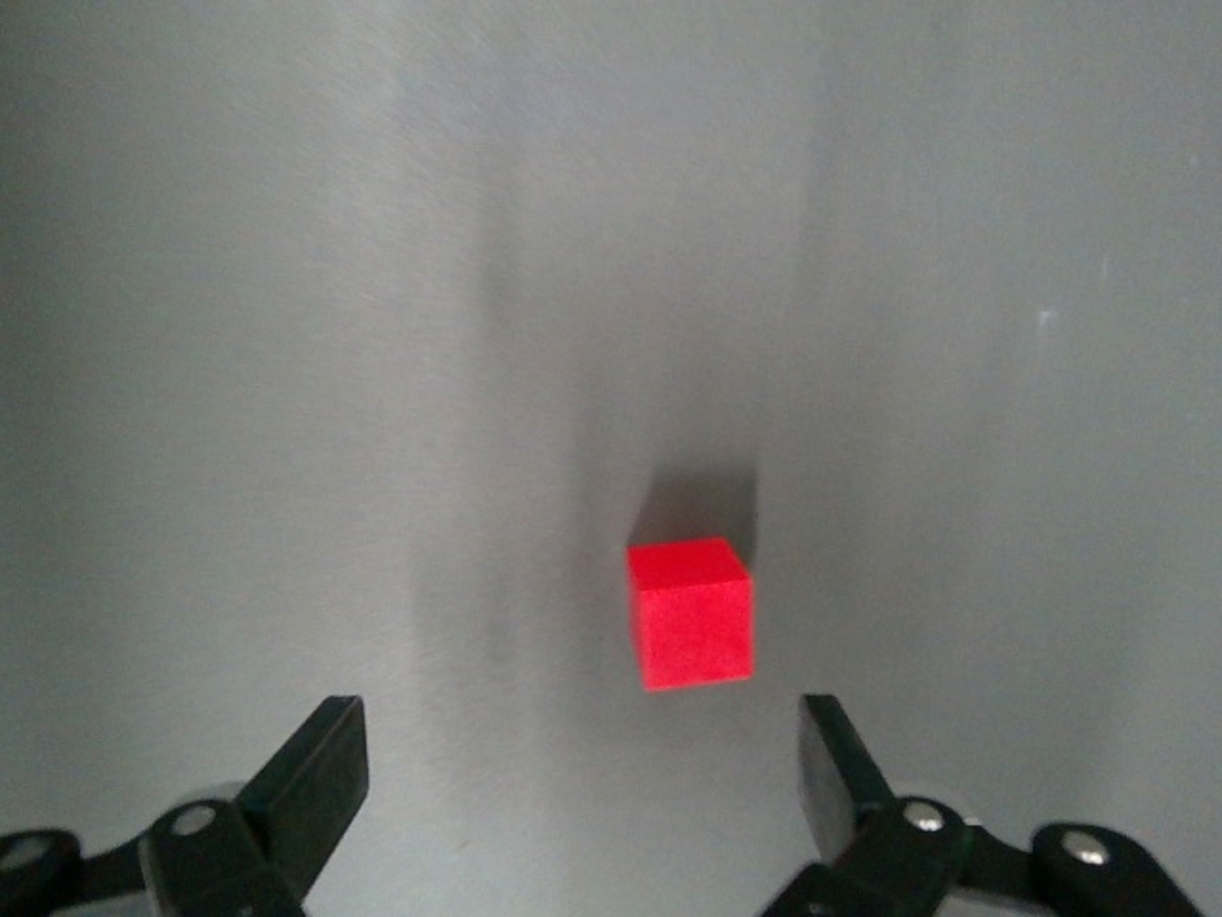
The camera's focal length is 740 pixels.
### Could a parallel gripper set to 50 millimetres close around the red cube?
Yes

### What distance separates the red cube from the camera?
The depth is 229 millimetres.

